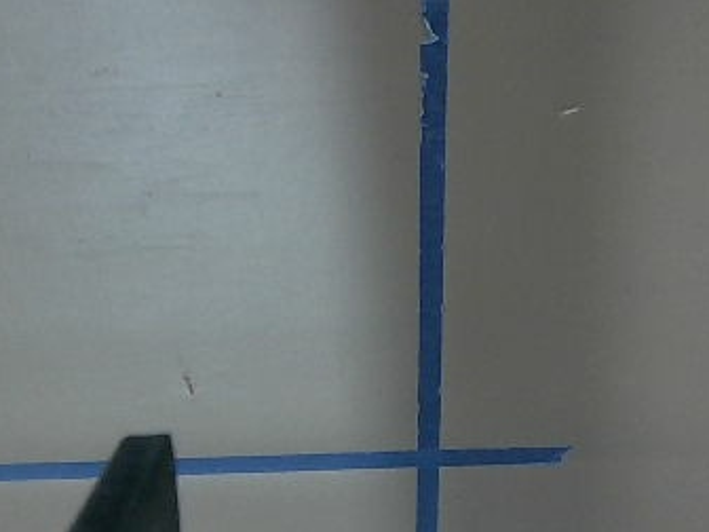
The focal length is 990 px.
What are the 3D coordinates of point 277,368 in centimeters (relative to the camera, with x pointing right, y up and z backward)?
(-3.2, -4.3, -42.1)

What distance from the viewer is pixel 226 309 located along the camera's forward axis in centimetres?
40.5

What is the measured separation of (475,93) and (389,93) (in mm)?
32

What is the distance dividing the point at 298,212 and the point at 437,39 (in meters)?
0.086

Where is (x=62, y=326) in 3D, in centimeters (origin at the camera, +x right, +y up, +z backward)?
(-11.9, -2.4, -40.9)

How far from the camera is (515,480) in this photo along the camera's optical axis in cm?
45.3

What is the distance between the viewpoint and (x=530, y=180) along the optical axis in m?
0.377

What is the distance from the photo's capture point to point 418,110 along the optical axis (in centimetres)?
36.2

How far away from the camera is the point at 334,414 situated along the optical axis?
434mm

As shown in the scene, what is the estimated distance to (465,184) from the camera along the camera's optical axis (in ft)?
1.239

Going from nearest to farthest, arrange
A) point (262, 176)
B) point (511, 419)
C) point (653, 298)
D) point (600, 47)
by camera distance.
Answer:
point (600, 47) → point (262, 176) → point (653, 298) → point (511, 419)

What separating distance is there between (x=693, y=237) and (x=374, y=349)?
0.138 metres

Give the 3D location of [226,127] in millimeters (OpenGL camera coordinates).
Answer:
(-47, 51, -365)

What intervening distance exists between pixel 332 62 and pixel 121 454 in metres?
0.238

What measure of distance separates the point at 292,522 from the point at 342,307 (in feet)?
0.395

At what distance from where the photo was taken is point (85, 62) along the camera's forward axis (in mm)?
353

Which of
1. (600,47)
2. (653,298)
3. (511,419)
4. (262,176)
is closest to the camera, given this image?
(600,47)

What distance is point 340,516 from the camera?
464mm

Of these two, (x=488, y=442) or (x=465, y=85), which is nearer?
(x=465, y=85)

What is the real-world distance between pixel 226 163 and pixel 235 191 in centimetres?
1.2

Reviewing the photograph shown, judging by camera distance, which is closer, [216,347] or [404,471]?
[216,347]

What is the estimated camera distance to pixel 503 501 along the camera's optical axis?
0.460 m

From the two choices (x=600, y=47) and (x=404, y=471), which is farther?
(x=404, y=471)
